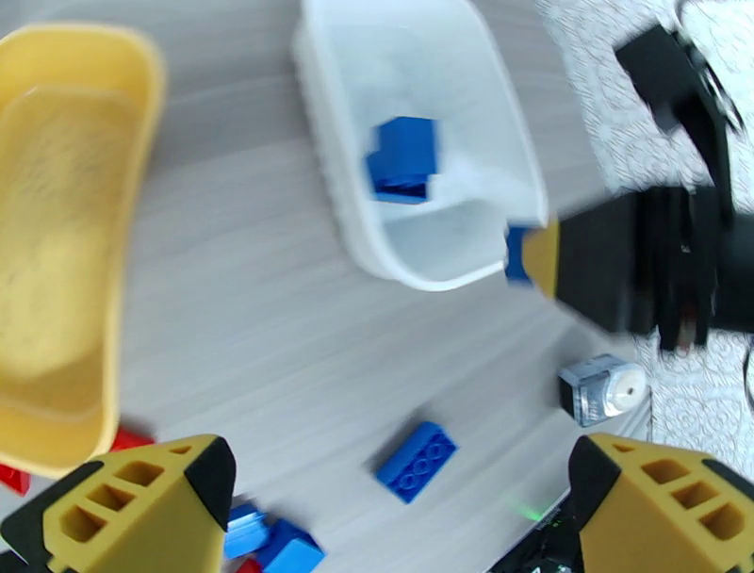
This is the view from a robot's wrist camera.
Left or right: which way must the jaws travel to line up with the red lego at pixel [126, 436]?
left
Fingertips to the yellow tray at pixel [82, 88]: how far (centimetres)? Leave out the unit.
29.1
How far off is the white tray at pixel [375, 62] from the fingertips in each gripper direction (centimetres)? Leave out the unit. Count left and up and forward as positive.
(1.3, 10.8, 29.5)
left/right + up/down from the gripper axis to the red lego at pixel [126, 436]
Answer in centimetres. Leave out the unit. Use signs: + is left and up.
(16.6, -8.9)
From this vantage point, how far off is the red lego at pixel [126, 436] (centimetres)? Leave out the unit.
18.6
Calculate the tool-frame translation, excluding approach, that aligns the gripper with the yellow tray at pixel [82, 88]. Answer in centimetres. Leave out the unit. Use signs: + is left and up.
(21.3, 11.8)
